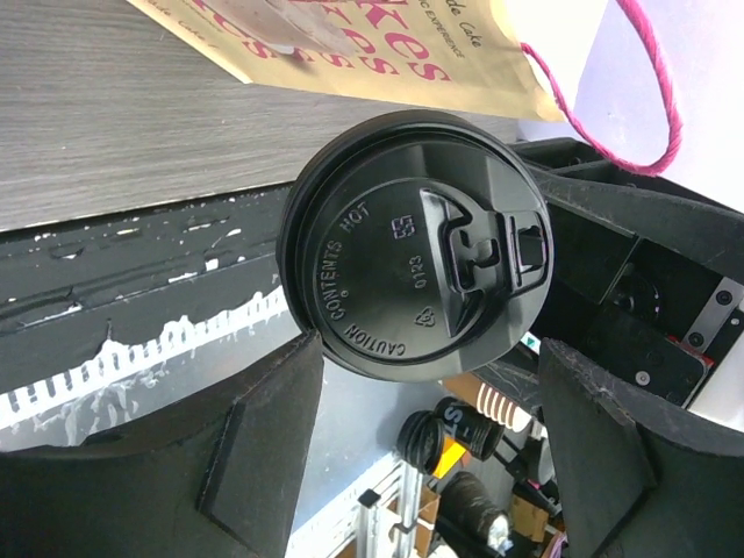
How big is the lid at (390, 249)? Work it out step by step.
Real size ≈ 8.3 cm
Endpoints: (282, 269), (547, 222)
Size in the image = √((547 − 282)² + (269 − 222)²) = 269 px
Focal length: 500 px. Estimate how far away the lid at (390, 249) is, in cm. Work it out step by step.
Distance from the camera = focal length × real size / size in the image = 500 × 8.3 / 269 = 15.4 cm
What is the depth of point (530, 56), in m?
0.21
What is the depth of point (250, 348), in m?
0.50
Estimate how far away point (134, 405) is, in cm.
41.2
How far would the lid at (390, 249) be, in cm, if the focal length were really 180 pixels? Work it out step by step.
Distance from the camera = focal length × real size / size in the image = 180 × 8.3 / 269 = 5.6 cm
